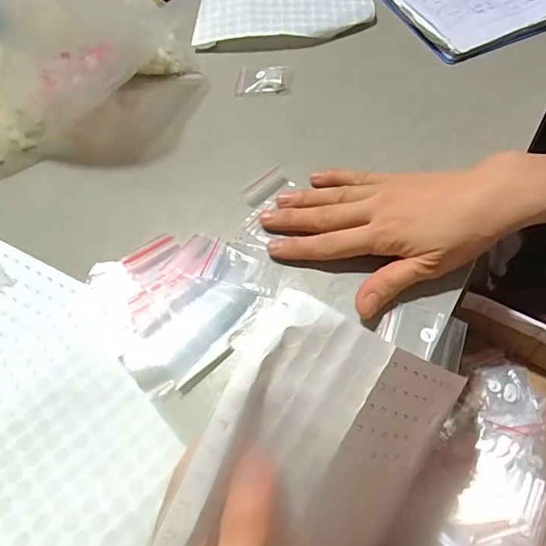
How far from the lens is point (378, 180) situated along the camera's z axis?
0.358 metres

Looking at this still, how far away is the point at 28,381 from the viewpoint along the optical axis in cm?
34.7

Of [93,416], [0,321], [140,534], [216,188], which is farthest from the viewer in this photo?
[216,188]

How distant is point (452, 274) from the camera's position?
32.9cm

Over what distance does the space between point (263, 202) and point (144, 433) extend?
18.6 cm

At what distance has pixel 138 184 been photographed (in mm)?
426

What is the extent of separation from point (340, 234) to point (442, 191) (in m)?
0.080

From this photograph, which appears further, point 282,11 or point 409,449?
point 282,11

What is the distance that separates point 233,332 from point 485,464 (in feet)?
0.745

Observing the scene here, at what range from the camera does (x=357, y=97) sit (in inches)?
17.64

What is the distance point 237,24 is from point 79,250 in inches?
11.18

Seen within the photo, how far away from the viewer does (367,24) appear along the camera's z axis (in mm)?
485

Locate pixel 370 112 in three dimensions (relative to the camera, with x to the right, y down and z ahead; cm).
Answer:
(9.7, -16.0, 43.8)

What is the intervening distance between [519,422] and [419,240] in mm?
193

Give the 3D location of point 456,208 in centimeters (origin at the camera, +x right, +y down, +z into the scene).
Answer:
(12.7, -4.5, 30.8)

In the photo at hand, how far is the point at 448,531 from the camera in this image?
1.205ft

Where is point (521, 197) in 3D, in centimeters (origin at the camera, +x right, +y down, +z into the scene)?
(16.8, -5.2, 29.5)

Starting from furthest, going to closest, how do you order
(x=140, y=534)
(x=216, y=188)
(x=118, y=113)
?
(x=118, y=113) → (x=216, y=188) → (x=140, y=534)

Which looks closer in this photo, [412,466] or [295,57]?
[412,466]

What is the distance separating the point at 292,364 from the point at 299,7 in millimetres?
411

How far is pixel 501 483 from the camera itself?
37.1cm

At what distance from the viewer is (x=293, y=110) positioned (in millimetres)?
448
